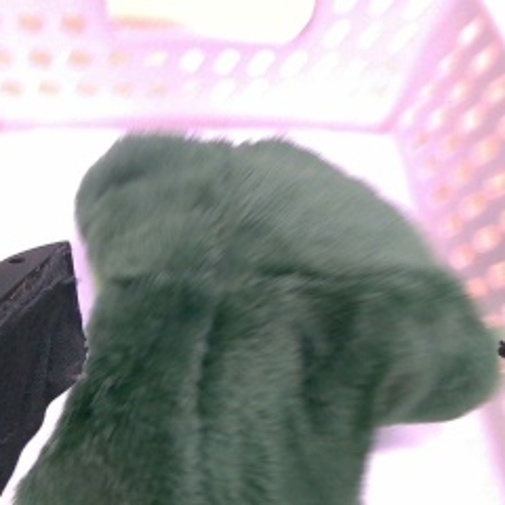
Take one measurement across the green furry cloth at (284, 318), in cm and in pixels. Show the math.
Actual size ≈ 10.9 cm
Endpoints: (91, 318), (480, 318)
Apparent size = 480 − 91 = 389 px
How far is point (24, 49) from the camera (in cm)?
17.6
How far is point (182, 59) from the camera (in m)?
0.191
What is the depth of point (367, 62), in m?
0.204
